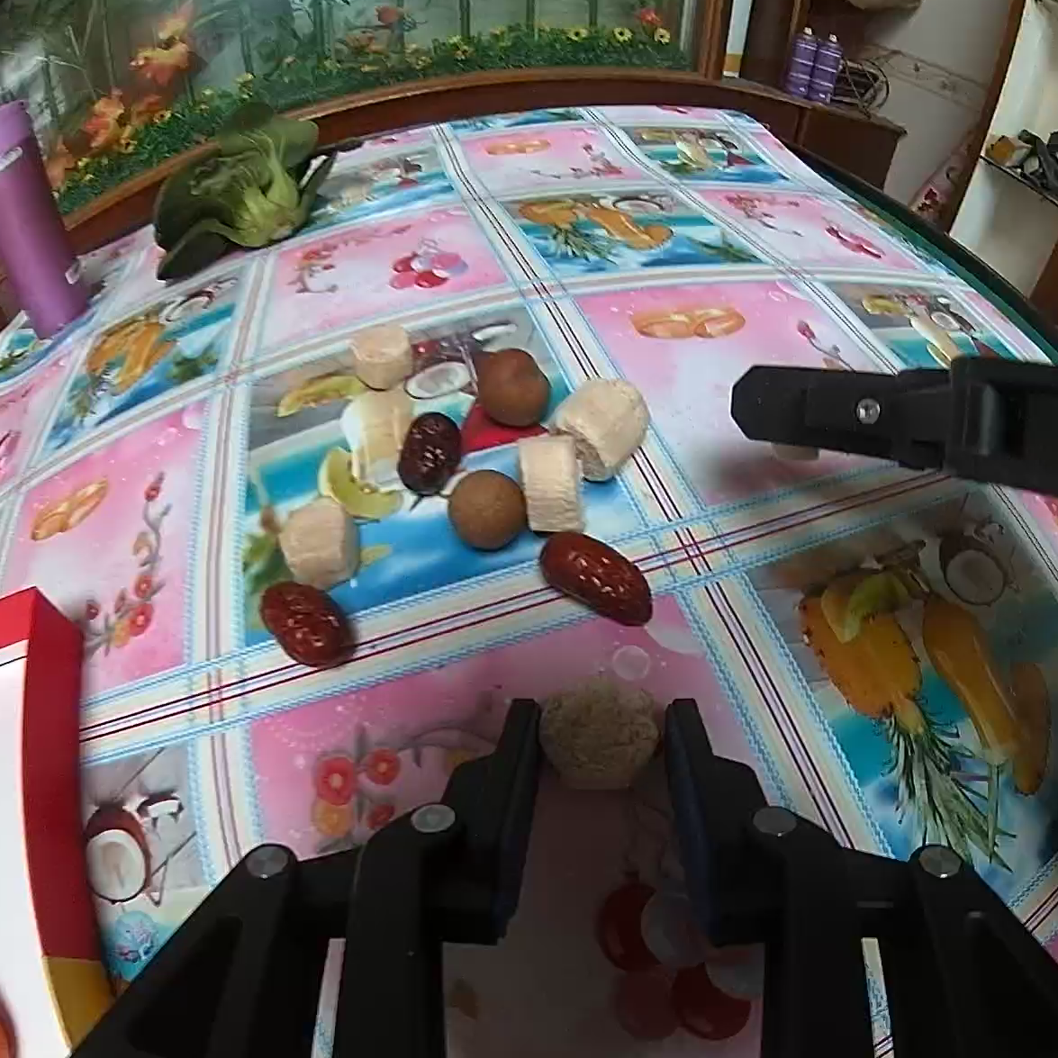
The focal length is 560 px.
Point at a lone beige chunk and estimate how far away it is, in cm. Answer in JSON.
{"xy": [599, 739], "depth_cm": 10.9}
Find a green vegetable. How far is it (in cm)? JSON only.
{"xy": [246, 193], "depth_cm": 22.4}
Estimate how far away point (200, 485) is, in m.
0.162
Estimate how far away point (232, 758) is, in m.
0.116
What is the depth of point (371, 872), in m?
0.064
